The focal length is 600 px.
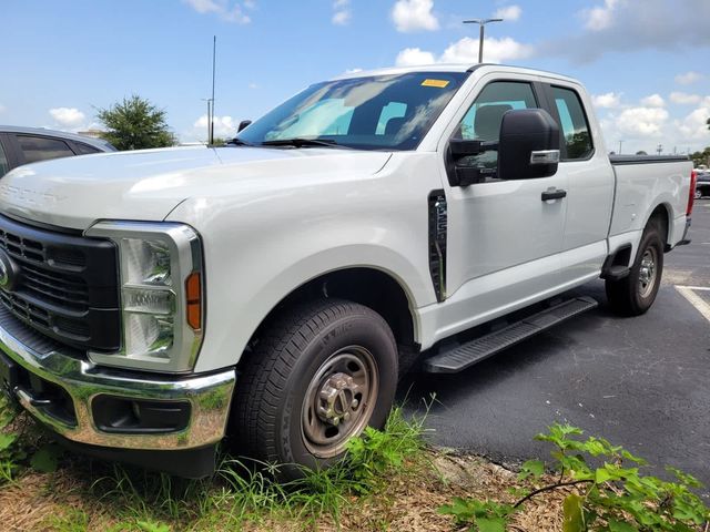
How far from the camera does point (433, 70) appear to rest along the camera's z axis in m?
3.46

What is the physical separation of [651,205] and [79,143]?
5.52 meters

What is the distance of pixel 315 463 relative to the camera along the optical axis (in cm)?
246

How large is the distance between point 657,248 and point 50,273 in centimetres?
509

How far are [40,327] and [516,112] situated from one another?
7.18ft

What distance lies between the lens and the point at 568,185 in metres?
3.90

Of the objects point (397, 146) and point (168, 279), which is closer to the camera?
point (168, 279)

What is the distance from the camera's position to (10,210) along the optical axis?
2.41m

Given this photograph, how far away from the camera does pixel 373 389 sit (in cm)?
272

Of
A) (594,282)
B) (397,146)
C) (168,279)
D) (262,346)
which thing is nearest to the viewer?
(168,279)

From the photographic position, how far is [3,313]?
258cm

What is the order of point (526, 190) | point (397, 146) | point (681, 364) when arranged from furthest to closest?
point (681, 364), point (526, 190), point (397, 146)

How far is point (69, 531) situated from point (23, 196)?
1.27 meters

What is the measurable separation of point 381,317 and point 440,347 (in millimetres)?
847

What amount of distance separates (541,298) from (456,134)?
1.40 metres

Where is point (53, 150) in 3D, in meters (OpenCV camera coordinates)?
(-3.05, -1.17, 6.09)

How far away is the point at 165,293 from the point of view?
76.8 inches

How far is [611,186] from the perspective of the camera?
4426mm

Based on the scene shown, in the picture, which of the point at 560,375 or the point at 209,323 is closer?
the point at 209,323

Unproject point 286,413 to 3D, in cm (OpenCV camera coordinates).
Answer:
(-26, 56, 228)

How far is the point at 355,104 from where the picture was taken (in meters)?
3.48

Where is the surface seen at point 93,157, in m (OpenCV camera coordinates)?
(-1.20, -0.49, 2.75)

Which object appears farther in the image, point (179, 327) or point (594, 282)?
point (594, 282)
